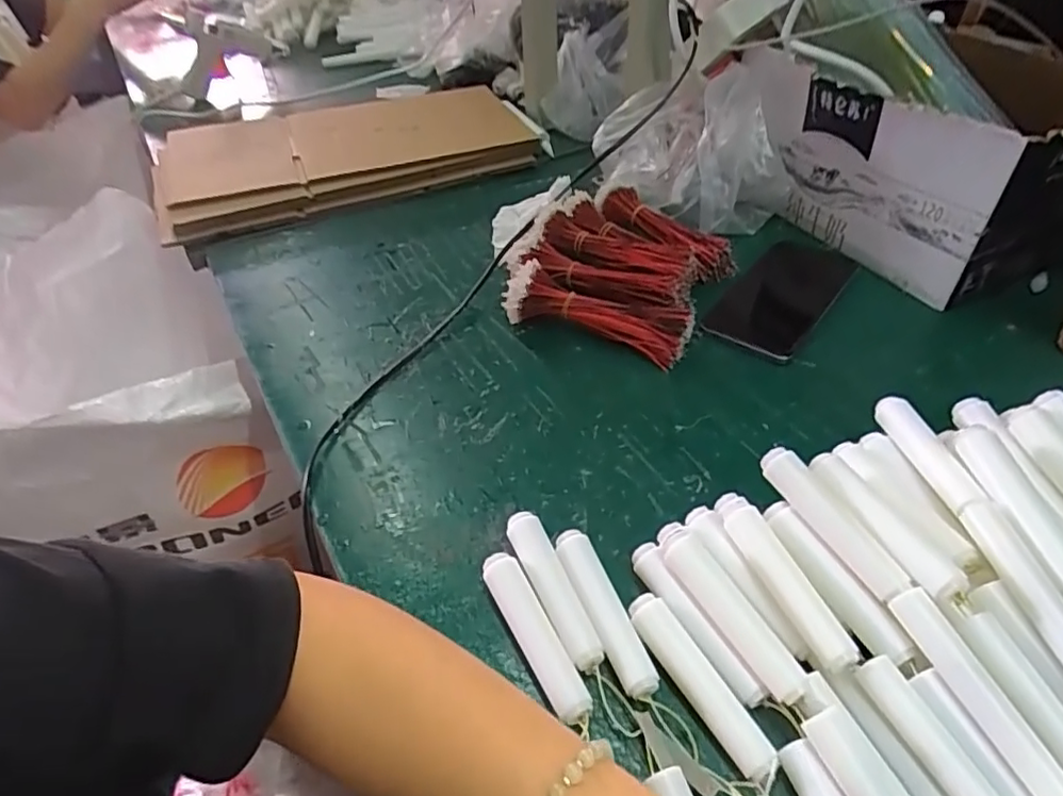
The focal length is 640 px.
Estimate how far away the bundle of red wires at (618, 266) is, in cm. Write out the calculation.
Opposite edges: (513, 240), (690, 338)
Physical size ≈ 17.1 cm
Apparent size = sqrt((690 - 513)^2 + (338 - 240)^2) = 202 px
Distance = focal length * physical size / apparent size = 640 * 17.1 / 202 = 54.2 cm
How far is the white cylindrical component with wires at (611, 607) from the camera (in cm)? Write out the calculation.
Opposite edges: (565, 531), (649, 696)
Physical size ≈ 9.3 cm
Apparent size = sqrt((649 - 565)^2 + (696 - 531)^2) = 185 px
Distance = focal length * physical size / apparent size = 640 * 9.3 / 185 = 32.2 cm
